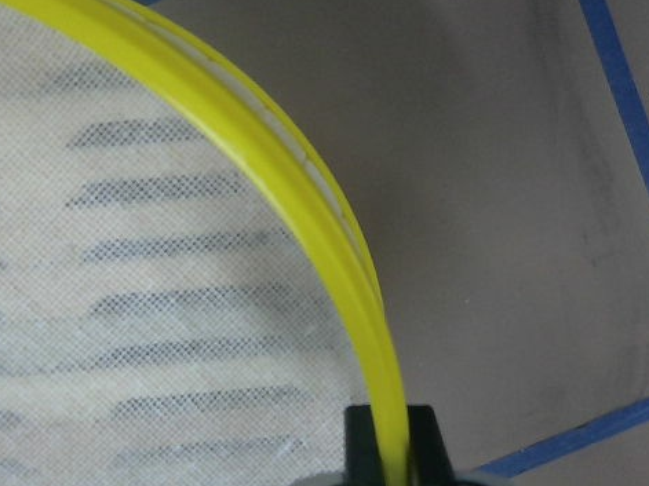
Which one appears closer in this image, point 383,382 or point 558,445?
point 383,382

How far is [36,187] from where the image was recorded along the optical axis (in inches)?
6.24

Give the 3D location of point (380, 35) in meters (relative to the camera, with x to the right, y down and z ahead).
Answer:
(0.022, -0.083, 0.249)

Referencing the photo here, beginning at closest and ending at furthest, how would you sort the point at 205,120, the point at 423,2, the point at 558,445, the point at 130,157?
the point at 205,120 → the point at 130,157 → the point at 423,2 → the point at 558,445

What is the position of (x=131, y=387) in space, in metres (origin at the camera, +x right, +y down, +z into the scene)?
(-0.051, 0.038, 0.171)

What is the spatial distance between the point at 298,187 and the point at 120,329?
7.4 cm

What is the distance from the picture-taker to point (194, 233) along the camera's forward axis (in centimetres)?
16.0

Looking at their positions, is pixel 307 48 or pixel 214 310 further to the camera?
pixel 307 48

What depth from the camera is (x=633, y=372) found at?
26.8 cm

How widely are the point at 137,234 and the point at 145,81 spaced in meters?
0.058

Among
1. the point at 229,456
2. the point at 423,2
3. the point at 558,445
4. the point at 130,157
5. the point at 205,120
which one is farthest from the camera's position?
the point at 558,445

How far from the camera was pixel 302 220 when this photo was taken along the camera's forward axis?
12.4 centimetres

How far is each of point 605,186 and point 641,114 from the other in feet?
0.106

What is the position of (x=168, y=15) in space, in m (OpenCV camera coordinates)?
(-0.061, -0.090, 0.248)

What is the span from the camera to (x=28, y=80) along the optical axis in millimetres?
147

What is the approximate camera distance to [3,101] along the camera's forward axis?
0.150 m

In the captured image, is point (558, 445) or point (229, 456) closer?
point (229, 456)

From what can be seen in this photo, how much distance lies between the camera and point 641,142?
0.836 feet

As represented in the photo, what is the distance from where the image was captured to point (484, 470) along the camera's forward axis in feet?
0.899

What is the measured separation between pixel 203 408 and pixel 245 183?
0.062 m

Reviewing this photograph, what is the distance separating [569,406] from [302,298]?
0.165 meters

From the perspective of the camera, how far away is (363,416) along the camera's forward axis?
151 millimetres

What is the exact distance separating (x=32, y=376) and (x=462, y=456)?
0.178 metres
